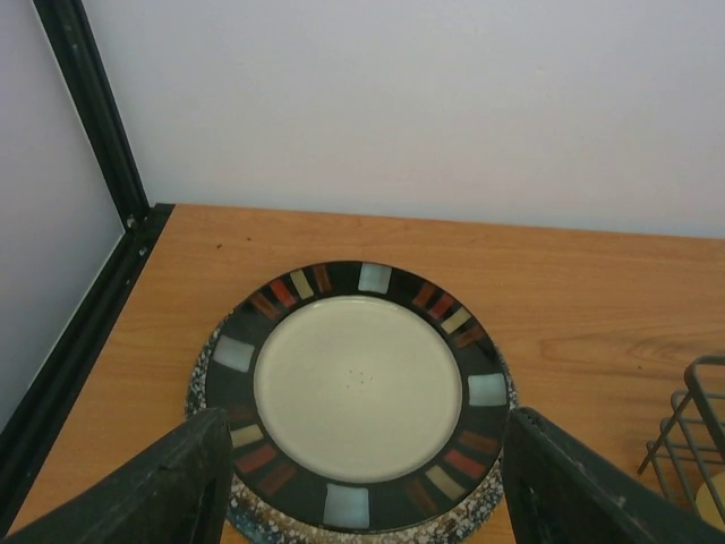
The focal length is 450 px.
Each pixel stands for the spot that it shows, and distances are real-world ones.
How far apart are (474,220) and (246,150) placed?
0.994ft

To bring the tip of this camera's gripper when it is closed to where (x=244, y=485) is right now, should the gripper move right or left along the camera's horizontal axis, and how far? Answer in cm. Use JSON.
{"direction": "left", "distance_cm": 7.1}

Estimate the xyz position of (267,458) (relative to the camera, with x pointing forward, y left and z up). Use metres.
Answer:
(0.286, 0.059, -0.120)

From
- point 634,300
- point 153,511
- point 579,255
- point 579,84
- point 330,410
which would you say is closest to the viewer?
point 153,511

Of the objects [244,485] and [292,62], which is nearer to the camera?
[244,485]

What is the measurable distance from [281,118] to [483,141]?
23.1cm

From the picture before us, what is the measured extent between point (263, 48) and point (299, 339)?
0.973 feet

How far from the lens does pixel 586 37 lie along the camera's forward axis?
1.413 ft

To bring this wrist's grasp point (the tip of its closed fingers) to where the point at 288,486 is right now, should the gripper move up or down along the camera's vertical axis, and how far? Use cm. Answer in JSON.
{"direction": "down", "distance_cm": 9.7}

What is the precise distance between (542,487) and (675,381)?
44.5cm

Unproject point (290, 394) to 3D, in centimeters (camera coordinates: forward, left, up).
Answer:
(32.8, 5.1, -9.0)

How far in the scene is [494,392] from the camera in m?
0.33

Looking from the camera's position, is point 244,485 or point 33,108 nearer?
point 244,485

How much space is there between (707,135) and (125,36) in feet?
2.10

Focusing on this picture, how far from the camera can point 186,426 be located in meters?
0.08

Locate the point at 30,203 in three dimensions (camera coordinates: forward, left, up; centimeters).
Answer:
(41.0, 30.7, 6.5)

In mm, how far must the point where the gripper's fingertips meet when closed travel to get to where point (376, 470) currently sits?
221

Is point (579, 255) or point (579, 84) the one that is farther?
point (579, 255)

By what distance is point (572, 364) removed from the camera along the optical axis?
428 millimetres

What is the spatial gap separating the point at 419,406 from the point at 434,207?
0.31 metres

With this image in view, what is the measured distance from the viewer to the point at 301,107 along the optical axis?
0.49 metres

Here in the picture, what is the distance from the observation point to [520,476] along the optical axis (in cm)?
8.6

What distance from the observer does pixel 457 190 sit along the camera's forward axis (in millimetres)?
557

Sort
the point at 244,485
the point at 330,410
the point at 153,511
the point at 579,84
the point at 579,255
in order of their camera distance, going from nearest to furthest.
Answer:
the point at 153,511
the point at 244,485
the point at 330,410
the point at 579,84
the point at 579,255

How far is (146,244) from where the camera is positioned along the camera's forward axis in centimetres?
53.2

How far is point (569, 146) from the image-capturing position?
0.51m

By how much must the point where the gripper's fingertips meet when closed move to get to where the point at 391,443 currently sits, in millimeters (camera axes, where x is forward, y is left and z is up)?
(214, -21, -84)
